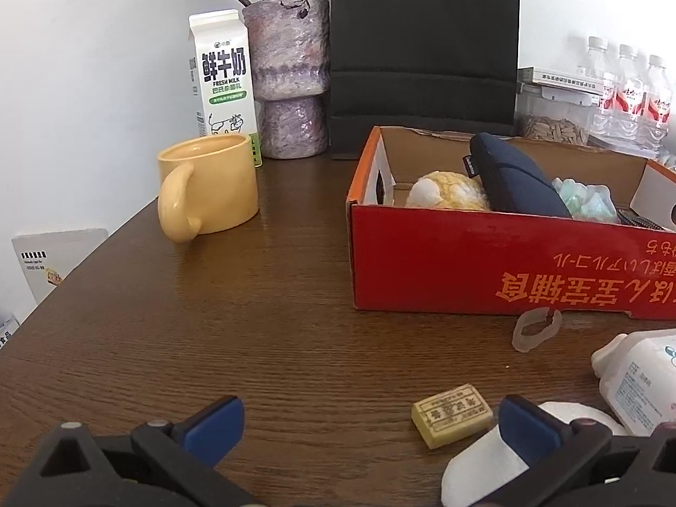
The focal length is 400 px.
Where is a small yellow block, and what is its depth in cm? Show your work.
Position in the image: (452, 414)
Endpoints: (416, 429), (487, 402)
Size in the image = √((487 − 416)² + (429 − 402)²) = 76 px
True size ≈ 3.4 cm
Distance from the camera = focal length × true size / size in the image = 400 × 3.4 / 76 = 17.9 cm
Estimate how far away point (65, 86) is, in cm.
57.0
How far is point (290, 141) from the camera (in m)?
0.542
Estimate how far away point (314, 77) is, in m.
0.489
